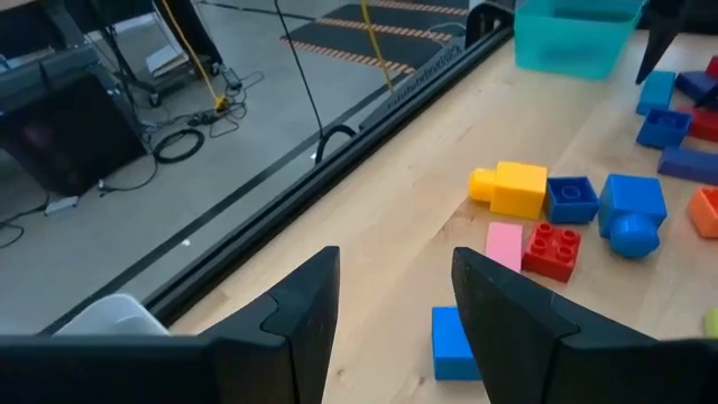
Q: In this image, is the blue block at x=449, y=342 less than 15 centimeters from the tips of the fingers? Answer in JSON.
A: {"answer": true}
